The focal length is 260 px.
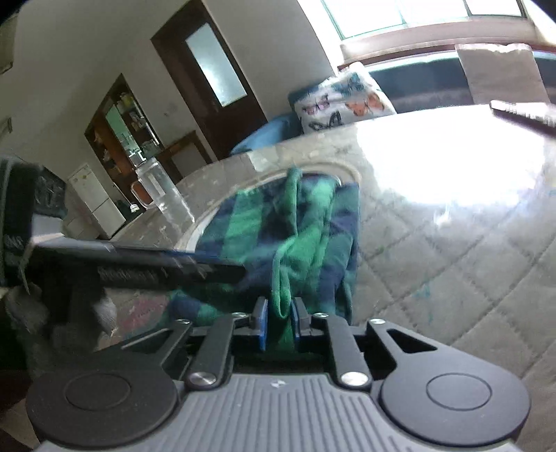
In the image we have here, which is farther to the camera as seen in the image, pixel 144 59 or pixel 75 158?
pixel 75 158

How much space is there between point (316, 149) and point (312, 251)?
376 mm

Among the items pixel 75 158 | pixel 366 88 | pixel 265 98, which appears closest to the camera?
pixel 366 88

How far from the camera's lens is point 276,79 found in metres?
1.951

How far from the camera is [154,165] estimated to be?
65.7 cm

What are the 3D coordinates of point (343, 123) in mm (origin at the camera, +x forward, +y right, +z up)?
(1467, 416, 742)

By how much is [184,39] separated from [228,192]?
2885 mm

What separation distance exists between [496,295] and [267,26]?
236.5 centimetres

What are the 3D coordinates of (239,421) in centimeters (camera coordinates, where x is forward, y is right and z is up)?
(4.4, -0.8, -3.7)

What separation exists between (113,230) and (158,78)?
310.0 centimetres

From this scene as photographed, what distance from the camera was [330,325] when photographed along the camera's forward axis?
0.092 m

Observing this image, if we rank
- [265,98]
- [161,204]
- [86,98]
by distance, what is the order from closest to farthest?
[161,204], [265,98], [86,98]

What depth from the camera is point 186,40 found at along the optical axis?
218.8cm

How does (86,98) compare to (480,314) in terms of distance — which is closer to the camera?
(480,314)

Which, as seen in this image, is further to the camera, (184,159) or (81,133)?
(81,133)

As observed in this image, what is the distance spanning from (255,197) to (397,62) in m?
1.815

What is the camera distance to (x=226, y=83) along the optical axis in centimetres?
251.5

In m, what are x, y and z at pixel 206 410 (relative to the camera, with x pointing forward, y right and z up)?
(0.046, -0.015, -0.036)

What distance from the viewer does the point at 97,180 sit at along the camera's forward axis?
12.918ft

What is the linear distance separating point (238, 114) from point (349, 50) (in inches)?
55.57

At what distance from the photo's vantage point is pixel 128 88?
2678 millimetres

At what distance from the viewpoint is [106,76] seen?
99.62 inches

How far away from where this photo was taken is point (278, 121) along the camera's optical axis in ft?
6.123
